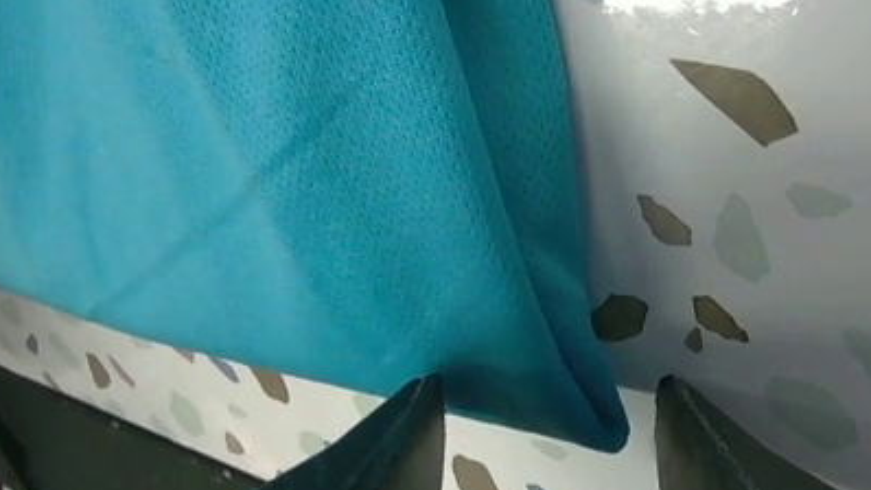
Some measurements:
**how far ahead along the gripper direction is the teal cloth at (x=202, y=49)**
The teal cloth is 3.1 cm ahead.

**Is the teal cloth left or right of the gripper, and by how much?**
5.3 cm to the left, more or less.

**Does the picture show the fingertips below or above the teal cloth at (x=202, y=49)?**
In the picture, the fingertips are below the teal cloth at (x=202, y=49).

